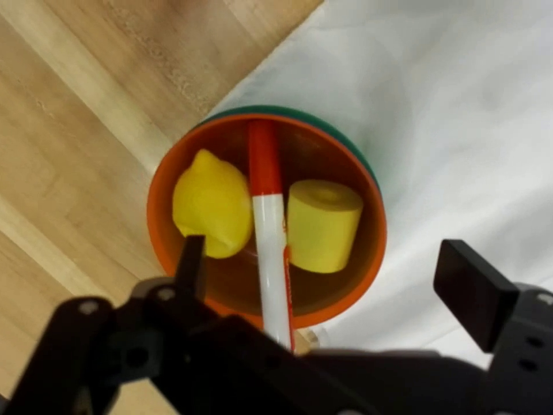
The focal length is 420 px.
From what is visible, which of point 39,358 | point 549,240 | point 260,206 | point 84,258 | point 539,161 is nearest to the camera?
point 39,358

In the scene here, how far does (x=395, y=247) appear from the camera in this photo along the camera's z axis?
0.275 m

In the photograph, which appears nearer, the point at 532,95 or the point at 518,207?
the point at 532,95

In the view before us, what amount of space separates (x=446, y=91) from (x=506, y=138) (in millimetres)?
43

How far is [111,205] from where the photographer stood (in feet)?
0.933

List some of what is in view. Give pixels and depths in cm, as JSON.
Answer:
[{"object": "wooden bench", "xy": [21, 143], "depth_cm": 26.8}, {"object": "orange round bowl", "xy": [313, 149], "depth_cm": 23.1}]

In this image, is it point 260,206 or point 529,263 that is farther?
point 529,263

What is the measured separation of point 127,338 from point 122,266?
217mm

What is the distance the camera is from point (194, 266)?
128 mm

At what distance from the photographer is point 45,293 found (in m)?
0.329

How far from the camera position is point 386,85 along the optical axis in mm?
229

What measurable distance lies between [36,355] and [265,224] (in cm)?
13.7

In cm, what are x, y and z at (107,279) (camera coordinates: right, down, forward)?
(-13.0, 5.6, 31.6)

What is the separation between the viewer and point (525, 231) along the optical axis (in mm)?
264

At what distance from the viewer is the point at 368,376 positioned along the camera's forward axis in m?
0.089

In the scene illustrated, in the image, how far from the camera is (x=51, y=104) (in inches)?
9.97

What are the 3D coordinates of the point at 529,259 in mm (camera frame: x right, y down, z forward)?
(155, 32, 273)

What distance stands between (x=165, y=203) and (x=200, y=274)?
0.105 metres
